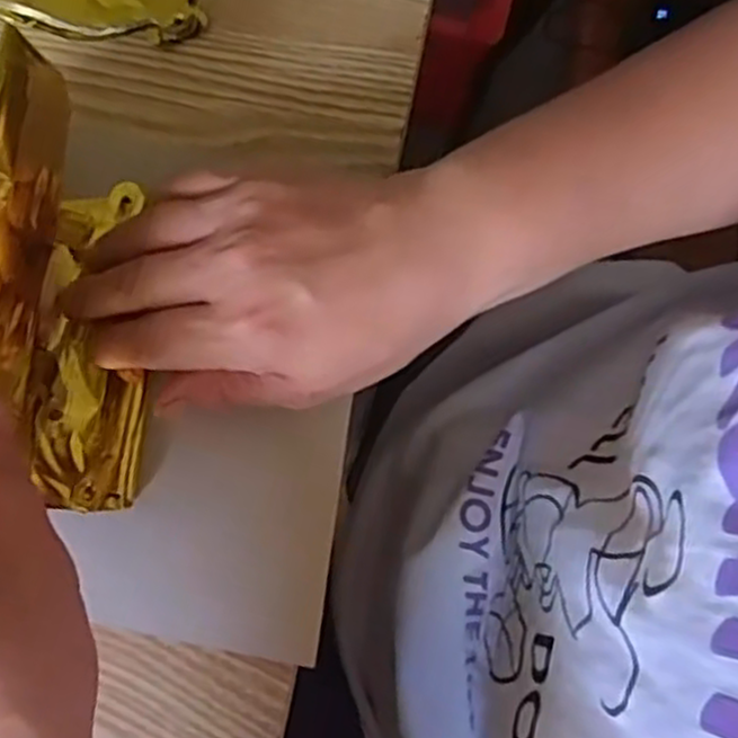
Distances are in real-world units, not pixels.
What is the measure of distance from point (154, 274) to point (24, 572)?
0.109 m

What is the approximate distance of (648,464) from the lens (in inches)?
10.92

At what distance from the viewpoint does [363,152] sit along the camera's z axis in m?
0.352

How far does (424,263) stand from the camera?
0.282m

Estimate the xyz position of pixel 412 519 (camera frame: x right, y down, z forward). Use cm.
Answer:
(1.7, 7.1, 41.6)

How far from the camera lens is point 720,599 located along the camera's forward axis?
0.719 ft

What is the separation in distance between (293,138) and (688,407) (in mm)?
185

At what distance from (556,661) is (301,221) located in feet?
0.541

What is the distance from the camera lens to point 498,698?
0.330 meters

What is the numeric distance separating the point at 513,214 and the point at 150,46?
177 mm

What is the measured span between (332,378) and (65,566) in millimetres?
105

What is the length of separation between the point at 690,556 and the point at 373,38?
0.802 ft

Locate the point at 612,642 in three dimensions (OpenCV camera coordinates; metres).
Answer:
(0.064, 0.075, 0.252)

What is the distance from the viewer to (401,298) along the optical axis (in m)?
0.281

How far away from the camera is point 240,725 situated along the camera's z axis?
0.301 m

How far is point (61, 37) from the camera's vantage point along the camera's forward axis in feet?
1.124

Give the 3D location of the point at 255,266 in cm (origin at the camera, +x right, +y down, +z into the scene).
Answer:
(-3.8, -3.3, 26.5)

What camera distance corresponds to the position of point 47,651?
0.710 ft
